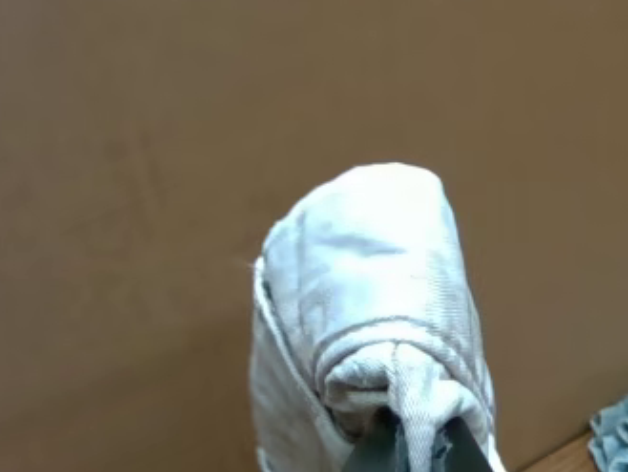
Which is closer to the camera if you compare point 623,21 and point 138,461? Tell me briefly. Should be point 623,21.
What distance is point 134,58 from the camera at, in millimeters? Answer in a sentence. Its depth is about 274 mm.
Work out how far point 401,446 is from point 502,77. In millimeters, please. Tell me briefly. ~313 mm
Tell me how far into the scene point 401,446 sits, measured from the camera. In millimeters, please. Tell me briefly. About 81 mm.
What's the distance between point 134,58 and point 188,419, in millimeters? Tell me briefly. Around 234 mm, point to point.
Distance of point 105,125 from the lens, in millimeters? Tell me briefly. Estimated at 286 mm.
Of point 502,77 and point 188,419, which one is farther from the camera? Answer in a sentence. I'd go with point 188,419.
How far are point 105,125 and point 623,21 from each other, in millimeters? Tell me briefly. About 306 mm, straight-line.
